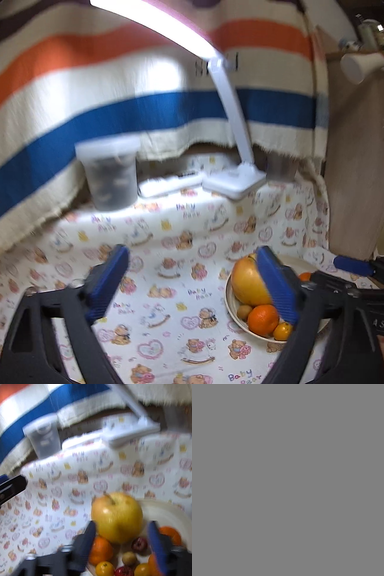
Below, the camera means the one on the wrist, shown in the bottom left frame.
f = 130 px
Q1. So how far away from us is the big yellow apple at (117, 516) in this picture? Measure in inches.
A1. approx. 7.2 inches

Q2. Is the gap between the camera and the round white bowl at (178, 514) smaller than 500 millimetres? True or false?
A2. true

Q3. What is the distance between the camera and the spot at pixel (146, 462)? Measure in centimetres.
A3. approx. 26.1 centimetres

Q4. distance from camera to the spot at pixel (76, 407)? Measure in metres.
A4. approx. 0.285 metres

